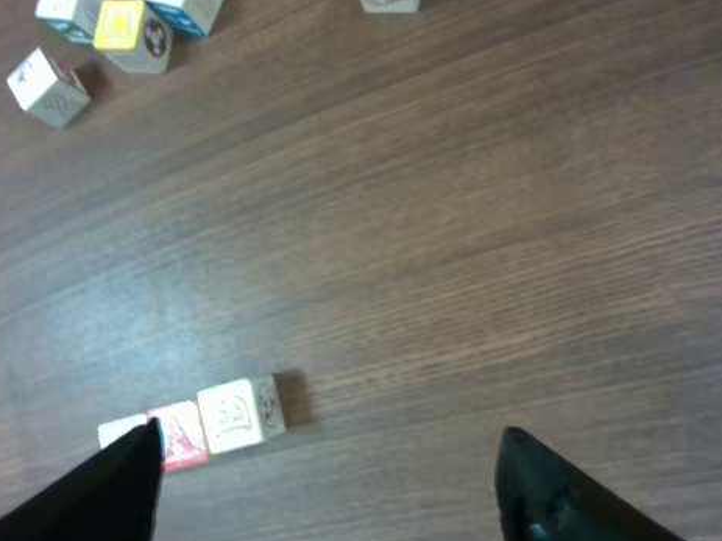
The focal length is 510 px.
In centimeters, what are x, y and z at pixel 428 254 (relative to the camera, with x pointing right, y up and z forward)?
(3.3, 0.8, 25.3)

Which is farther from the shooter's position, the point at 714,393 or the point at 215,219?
the point at 215,219

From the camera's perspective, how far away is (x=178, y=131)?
0.969ft

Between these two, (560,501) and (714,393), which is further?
(714,393)

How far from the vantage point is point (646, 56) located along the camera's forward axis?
24.1 cm

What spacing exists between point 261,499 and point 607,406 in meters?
0.171

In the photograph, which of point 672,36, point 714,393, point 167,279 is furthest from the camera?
point 167,279

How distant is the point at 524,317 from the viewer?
239mm

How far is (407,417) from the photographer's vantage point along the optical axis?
0.805ft

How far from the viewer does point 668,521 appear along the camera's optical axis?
0.710ft

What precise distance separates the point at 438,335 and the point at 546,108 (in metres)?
0.121

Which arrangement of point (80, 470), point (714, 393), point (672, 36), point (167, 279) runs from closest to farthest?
point (80, 470) < point (714, 393) < point (672, 36) < point (167, 279)

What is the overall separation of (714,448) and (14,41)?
47.1cm

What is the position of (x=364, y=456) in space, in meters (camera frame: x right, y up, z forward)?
(0.001, -0.090, 0.248)

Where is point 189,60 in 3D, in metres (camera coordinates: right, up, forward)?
(-0.105, 0.128, 0.300)

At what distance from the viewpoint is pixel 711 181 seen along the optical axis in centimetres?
22.8

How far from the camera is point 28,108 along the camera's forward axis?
291 millimetres

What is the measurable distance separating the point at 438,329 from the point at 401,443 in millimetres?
57

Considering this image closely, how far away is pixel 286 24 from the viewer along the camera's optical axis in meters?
0.287

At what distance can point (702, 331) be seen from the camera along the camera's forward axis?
222 mm

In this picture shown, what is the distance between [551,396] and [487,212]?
0.089 metres

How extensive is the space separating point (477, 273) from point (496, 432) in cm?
7.4

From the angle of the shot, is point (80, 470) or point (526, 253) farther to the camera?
point (526, 253)
